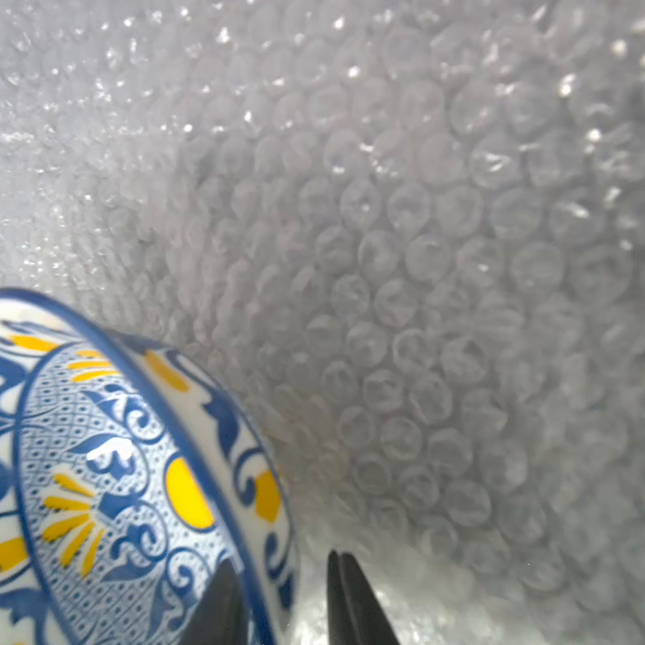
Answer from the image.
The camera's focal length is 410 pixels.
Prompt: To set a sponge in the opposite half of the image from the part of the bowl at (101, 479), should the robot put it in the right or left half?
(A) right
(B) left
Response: A

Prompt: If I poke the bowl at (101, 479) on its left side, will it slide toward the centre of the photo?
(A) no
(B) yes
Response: B

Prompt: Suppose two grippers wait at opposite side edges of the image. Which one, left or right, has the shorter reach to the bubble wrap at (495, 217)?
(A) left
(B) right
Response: B

